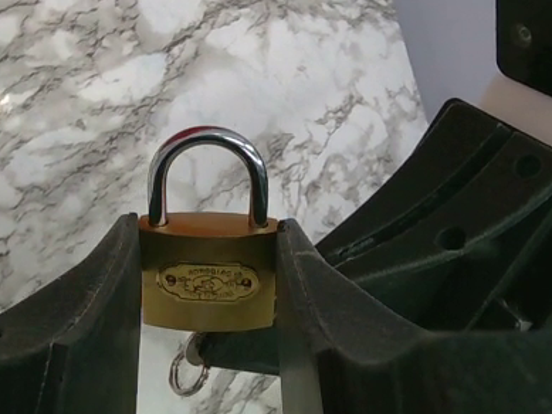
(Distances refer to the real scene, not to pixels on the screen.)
Input: how far is it the spot at x=444, y=132 to the spot at x=487, y=141
Output: 15 mm
Input: is the spot at x=487, y=141 closer than 100 mm to the camera
Output: no
Input: I'm trying to figure out if the spot at x=34, y=343 or the spot at x=454, y=285 is closer to the camera. Which?
Output: the spot at x=34, y=343
Input: From where the camera stands, is the spot at x=43, y=397 or the spot at x=362, y=14 closer?
Output: the spot at x=43, y=397
Input: The spot at x=34, y=343 to the spot at x=535, y=16, how far?
Output: 189 mm
